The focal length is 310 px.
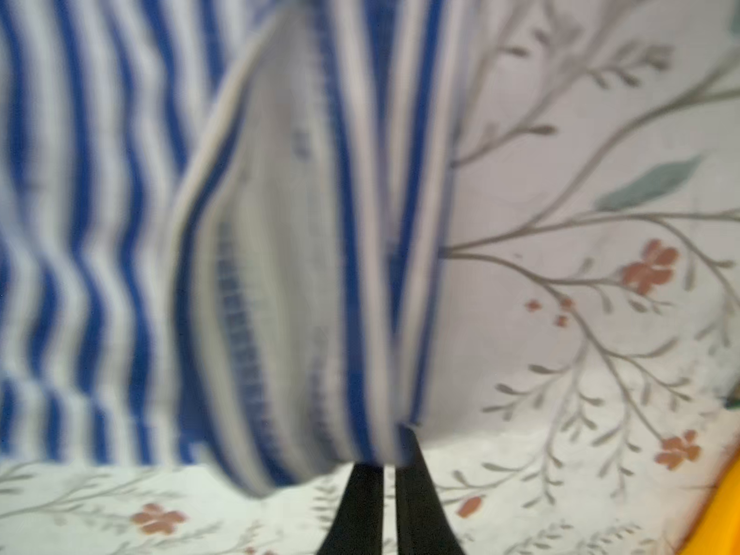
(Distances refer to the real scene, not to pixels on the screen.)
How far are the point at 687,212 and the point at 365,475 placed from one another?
0.106m

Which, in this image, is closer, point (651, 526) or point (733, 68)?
point (733, 68)

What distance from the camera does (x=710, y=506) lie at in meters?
0.120

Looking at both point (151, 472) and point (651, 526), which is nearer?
point (151, 472)

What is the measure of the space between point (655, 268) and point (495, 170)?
57 millimetres

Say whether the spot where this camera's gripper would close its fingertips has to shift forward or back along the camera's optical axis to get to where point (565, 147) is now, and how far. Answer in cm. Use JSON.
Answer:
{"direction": "back", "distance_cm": 2.5}

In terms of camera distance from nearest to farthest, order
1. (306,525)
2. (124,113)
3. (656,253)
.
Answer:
(124,113), (656,253), (306,525)

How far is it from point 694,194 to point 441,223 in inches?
2.72

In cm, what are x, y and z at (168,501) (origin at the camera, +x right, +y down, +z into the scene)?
(-6.2, 6.4, 10.1)

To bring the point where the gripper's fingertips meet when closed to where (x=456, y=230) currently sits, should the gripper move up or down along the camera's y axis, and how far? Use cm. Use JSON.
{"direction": "up", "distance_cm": 6.0}

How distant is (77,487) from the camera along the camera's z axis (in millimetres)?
98

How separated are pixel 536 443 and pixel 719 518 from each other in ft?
0.283

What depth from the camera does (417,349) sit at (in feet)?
0.285

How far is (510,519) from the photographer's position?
11.5cm

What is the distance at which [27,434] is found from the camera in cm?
9.0

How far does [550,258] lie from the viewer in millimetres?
80

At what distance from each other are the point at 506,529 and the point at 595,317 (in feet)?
0.280

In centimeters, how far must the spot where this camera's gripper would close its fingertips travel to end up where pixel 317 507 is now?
3.5

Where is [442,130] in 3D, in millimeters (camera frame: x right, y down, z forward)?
(17, -31, 68)

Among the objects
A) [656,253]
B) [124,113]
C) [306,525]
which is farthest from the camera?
[306,525]

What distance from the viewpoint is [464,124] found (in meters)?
0.069

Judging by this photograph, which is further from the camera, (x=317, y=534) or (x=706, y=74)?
(x=317, y=534)

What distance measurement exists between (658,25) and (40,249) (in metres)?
0.138

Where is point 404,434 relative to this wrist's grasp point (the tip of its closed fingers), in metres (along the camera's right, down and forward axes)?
(0.004, -0.006, -0.003)

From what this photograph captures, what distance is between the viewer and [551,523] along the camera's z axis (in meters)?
0.118

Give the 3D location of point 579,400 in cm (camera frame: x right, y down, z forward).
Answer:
(6.9, 3.7, 9.8)

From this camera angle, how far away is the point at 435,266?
7.9cm
